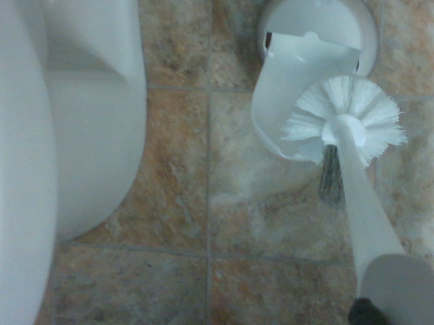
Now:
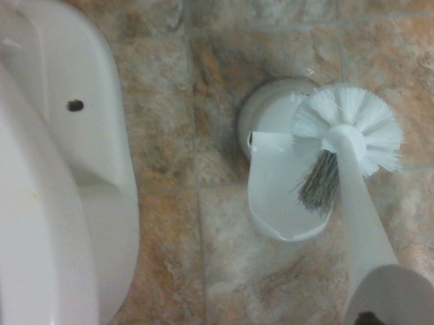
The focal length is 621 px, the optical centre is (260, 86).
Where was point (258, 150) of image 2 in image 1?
[275, 57]
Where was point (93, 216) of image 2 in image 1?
[90, 102]
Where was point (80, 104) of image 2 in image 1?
out of view
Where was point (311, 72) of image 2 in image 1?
out of view
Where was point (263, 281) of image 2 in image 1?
[265, 195]
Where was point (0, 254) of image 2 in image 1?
out of view
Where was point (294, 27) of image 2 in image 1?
out of view
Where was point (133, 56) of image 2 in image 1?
out of view
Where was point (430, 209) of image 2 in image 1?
out of view
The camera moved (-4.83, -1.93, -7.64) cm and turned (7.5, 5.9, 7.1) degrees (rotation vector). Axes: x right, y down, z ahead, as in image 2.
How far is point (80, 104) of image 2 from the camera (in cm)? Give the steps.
Same point in image 1: out of view, so can't triangulate
Estimated depth ≈ 76.5 cm
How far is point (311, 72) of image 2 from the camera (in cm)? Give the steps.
Same point in image 1: out of view, so can't triangulate
Estimated depth ≈ 77.6 cm
